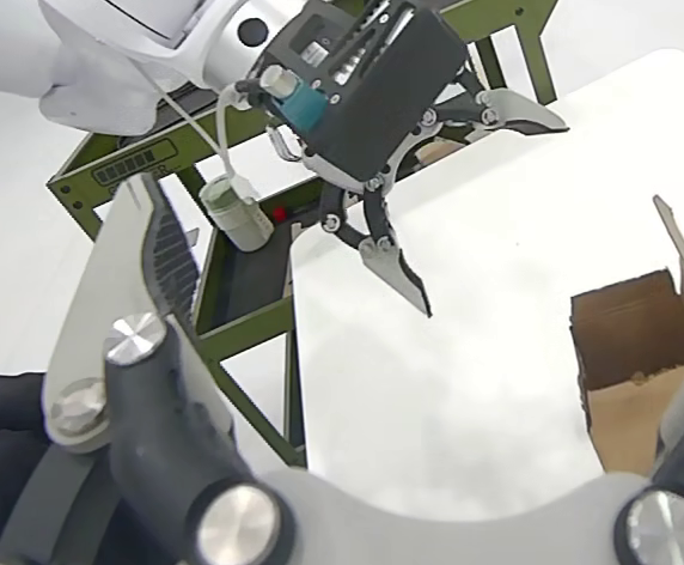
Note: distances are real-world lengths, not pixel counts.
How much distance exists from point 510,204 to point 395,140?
0.462m

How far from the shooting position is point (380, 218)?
11.96 inches

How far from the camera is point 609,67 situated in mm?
1951

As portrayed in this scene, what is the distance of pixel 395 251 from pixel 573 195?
0.365m

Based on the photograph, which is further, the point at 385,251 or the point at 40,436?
the point at 40,436

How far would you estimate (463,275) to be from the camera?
606 millimetres

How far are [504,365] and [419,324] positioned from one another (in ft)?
0.356

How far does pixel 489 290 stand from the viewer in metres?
0.574

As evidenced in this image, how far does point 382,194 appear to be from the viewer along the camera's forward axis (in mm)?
301

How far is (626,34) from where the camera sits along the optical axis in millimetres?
2080

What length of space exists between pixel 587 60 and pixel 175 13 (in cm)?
216.8

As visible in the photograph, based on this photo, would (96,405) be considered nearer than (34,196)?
Yes

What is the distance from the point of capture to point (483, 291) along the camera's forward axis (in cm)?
57.7

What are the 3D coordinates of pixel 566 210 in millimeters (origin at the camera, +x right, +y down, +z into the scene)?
(230, -69, 591)

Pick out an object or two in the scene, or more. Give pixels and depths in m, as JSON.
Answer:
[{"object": "carton", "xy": [630, 332], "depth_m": 0.387}]

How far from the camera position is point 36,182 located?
3407 millimetres

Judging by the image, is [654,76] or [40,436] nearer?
[654,76]

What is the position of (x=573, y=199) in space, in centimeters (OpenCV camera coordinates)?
(24.0, -8.2, 59.4)
